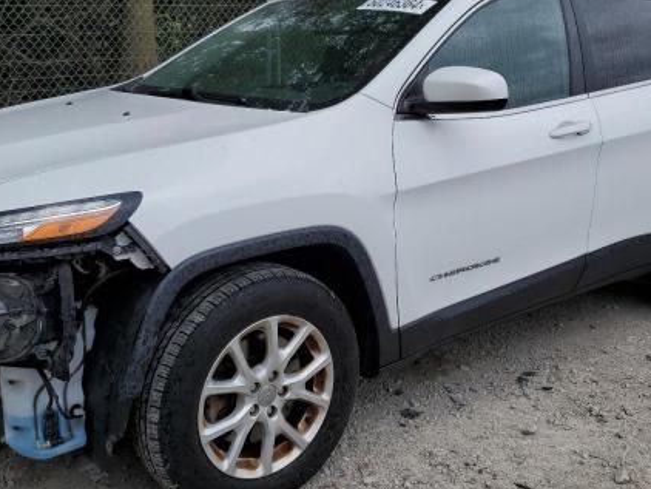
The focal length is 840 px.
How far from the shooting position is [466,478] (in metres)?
2.95

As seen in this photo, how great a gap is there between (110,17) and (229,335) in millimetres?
4712

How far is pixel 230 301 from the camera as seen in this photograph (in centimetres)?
244

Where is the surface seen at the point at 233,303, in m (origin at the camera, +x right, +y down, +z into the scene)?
(-0.27, 0.17, 2.44)

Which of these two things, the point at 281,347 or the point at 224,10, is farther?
the point at 224,10

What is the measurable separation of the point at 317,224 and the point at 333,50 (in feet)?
3.00

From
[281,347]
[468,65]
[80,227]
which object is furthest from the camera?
[468,65]

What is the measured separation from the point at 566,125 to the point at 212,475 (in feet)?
6.54

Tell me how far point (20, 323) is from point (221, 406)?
0.70m

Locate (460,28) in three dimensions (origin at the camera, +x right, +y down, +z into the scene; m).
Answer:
(0.51, -0.81, 3.14)

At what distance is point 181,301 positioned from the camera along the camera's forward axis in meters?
2.45

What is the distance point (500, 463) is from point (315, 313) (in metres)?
0.96

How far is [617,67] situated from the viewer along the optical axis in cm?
378

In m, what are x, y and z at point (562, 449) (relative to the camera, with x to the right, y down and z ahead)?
(0.88, 0.76, 3.15)

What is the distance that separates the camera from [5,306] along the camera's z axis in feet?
7.18

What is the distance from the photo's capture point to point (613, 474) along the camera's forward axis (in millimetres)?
2993

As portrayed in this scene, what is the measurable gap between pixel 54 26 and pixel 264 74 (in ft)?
11.7

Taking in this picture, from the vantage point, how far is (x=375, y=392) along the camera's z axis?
3567mm

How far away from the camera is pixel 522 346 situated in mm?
4101

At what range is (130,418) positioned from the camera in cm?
243

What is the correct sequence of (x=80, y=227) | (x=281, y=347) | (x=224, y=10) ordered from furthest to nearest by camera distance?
1. (x=224, y=10)
2. (x=281, y=347)
3. (x=80, y=227)

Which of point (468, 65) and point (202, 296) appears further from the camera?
point (468, 65)
